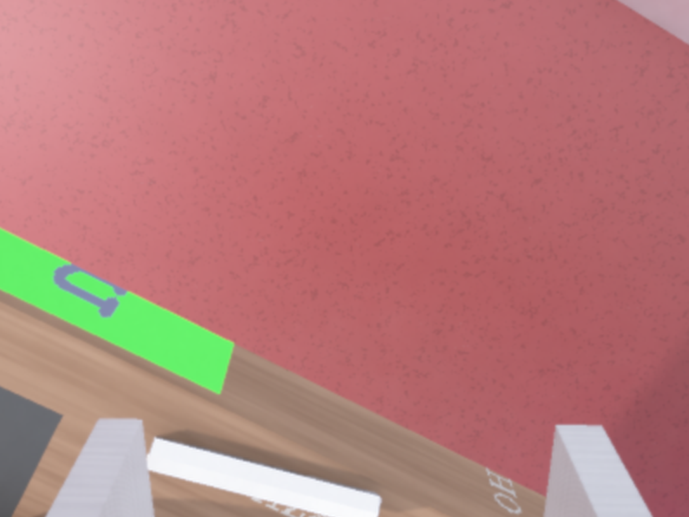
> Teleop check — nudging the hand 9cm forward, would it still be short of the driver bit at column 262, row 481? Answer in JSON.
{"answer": false}
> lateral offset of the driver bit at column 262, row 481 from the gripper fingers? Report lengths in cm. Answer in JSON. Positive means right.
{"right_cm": -2.0}
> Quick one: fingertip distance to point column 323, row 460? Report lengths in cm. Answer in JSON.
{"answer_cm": 7.3}
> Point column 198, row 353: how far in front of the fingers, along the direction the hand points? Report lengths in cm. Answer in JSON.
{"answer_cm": 7.1}
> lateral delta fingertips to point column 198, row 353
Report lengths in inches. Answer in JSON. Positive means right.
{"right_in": -1.6}
